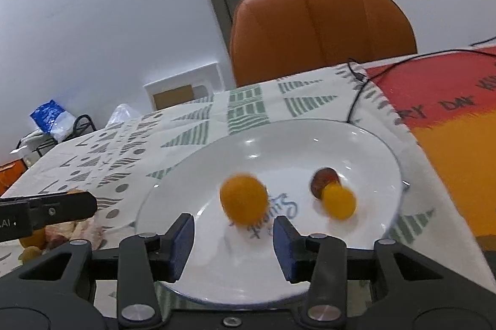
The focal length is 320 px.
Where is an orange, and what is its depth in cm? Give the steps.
Pixel: (339, 203)
Edge pixels: (331, 217), (344, 187)
Size in the image = √((344 - 331)² + (217 - 187)²) = 33 px
True size ≈ 2.4 cm
Depth = focal length × true size / size in the image = 320 × 2.4 / 33 = 23.3 cm
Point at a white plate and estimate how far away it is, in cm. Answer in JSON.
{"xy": [231, 268], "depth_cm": 21.7}
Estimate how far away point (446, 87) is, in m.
0.365
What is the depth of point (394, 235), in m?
0.197
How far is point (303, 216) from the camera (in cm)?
24.2
